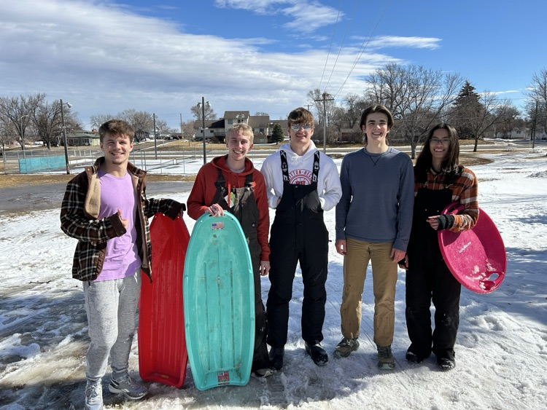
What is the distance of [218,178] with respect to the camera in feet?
9.52

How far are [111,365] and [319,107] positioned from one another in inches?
2467

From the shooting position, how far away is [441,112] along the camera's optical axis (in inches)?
1564

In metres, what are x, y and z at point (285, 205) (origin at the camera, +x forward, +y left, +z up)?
(3.05, -0.10, 0.00)

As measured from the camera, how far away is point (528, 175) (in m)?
18.7

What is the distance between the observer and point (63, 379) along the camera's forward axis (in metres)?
3.05

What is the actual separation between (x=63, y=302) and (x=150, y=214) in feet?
8.61

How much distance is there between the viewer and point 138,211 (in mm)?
2721

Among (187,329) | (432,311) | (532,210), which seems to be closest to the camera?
(187,329)

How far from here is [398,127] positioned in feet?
129

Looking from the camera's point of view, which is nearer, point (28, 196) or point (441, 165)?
point (441, 165)

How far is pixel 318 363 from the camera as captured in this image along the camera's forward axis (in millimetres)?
3188

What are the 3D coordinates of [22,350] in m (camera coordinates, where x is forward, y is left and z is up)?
(3.49, 2.43, -1.41)

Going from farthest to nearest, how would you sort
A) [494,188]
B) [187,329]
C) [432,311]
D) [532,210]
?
[494,188]
[532,210]
[432,311]
[187,329]

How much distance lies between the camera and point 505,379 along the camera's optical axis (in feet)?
9.48

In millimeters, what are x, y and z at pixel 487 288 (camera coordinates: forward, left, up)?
(3154, -1872, -734)

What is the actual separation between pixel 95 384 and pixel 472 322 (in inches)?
142

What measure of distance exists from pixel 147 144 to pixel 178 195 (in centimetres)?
6262

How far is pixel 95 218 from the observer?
2430 mm

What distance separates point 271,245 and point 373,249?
35.1 inches

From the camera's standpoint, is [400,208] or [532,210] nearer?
[400,208]

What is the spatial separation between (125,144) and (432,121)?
40.7 meters

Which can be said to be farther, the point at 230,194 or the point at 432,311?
the point at 432,311
